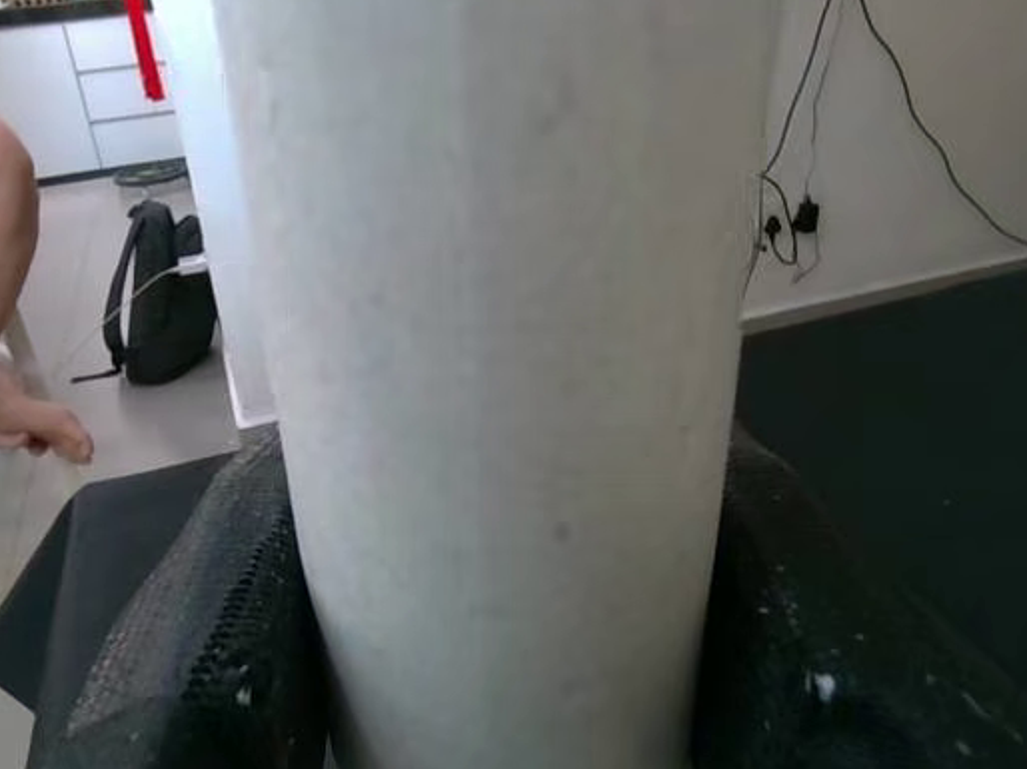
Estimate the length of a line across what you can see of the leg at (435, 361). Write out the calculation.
Physical size ~ 3.4 cm
Edge pixels: (266, 361), (736, 361)
Apparent size = 736 - 266 = 470 px
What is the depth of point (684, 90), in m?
0.053
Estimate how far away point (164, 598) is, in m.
0.062
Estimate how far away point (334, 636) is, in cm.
6.5
